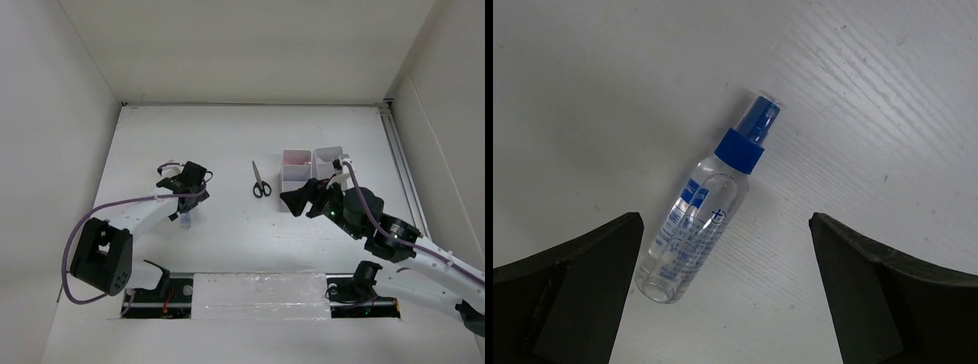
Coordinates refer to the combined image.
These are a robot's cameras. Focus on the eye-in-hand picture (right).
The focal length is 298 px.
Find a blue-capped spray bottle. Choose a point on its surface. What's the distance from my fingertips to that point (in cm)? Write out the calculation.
Where the fingertips would meet: at (726, 218), depth: about 14.9 cm
Blue-capped spray bottle: at (701, 228), depth: about 16.0 cm
Ahead = object depth - fingertip depth = 16.0 - 14.9 = 1.1 cm
Right of the fingertips: about -1.4 cm
Down from the fingertips: about 0.6 cm
Straight-line distance = sqrt(ahead^2 + right^2 + down^2) = sqrt(1.1^2 + (-1.4)^2 + 0.6^2) = 1.9 cm
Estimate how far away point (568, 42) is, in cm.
15.1
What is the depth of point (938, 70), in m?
0.168
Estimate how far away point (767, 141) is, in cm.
17.4
